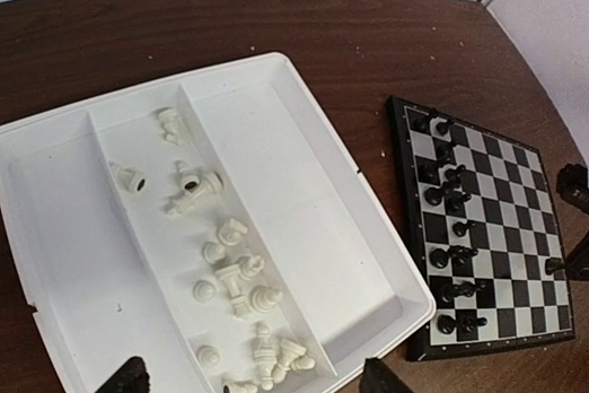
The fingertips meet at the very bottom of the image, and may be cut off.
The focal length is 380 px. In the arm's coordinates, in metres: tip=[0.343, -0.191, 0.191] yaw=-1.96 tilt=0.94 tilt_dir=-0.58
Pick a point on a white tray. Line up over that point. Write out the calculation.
White tray: at (110, 269)
Spot straight below the gripper: (192, 370)
Offset right in the picture: about -0.063 m
Offset up in the picture: about 0.067 m
Picture right, in the arm's axes = (cos(yaw), sin(yaw)) = (cos(-1.96), sin(-1.96)) = (-0.379, -0.925)
Picture up, in the arm's axes = (-sin(yaw), cos(yaw)) = (0.925, -0.379)
Move = offset right * picture right + offset up * picture up = -0.063 * (-0.379, -0.925) + 0.067 * (0.925, -0.379) = (0.086, 0.033) m
New position = tip + move = (0.343, -0.191) + (0.086, 0.033) = (0.429, -0.158) m
Length of the move = sqrt(0.086^2 + 0.033^2) = 0.092 m
Lined up before the move (within 0.02 m)? 0.092 >= 0.02, so no
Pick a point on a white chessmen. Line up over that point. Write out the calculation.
White chessmen: at (265, 297)
Spot straight below the gripper: (192, 370)
Offset right in the picture: about 0.049 m
Offset up in the picture: about 0.054 m
Picture right, in the arm's axes = (cos(yaw), sin(yaw)) = (cos(-1.96), sin(-1.96)) = (-0.379, -0.925)
Picture up, in the arm's axes = (-sin(yaw), cos(yaw)) = (0.925, -0.379)
Move = offset right * picture right + offset up * picture up = 0.049 * (-0.379, -0.925) + 0.054 * (0.925, -0.379) = (0.031, -0.066) m
New position = tip + move = (0.343, -0.191) + (0.031, -0.066) = (0.374, -0.257) m
Length of the move = sqrt(0.031^2 + (-0.066)^2) = 0.073 m
Lined up before the move (within 0.02 m)? 0.073 >= 0.02, so no
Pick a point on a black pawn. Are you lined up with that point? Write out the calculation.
Black pawn: at (446, 322)
Spot straight below the gripper: (192, 370)
Offset right in the picture: about 0.219 m
Offset up in the picture: about 0.032 m
Picture right, in the arm's axes = (cos(yaw), sin(yaw)) = (cos(-1.96), sin(-1.96)) = (-0.379, -0.925)
Picture up, in the arm's axes = (-sin(yaw), cos(yaw)) = (0.925, -0.379)
Move = offset right * picture right + offset up * picture up = 0.219 * (-0.379, -0.925) + 0.032 * (0.925, -0.379) = (-0.053, -0.215) m
New position = tip + move = (0.343, -0.191) + (-0.053, -0.215) = (0.290, -0.406) m
Length of the move = sqrt((-0.053)^2 + (-0.215)^2) = 0.221 m
Lined up (within 0.02 m)? 0.221 >= 0.02, so no
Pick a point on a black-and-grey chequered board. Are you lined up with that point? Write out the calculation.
Black-and-grey chequered board: at (524, 303)
Spot straight below the gripper: (192, 370)
Offset right in the picture: about 0.352 m
Offset up in the picture: about 0.043 m
Picture right, in the arm's axes = (cos(yaw), sin(yaw)) = (cos(-1.96), sin(-1.96)) = (-0.379, -0.925)
Picture up, in the arm's axes = (-sin(yaw), cos(yaw)) = (0.925, -0.379)
Move = offset right * picture right + offset up * picture up = 0.352 * (-0.379, -0.925) + 0.043 * (0.925, -0.379) = (-0.094, -0.342) m
New position = tip + move = (0.343, -0.191) + (-0.094, -0.342) = (0.249, -0.533) m
Length of the move = sqrt((-0.094)^2 + (-0.342)^2) = 0.355 m
Lined up (within 0.02 m)? 0.355 >= 0.02, so no
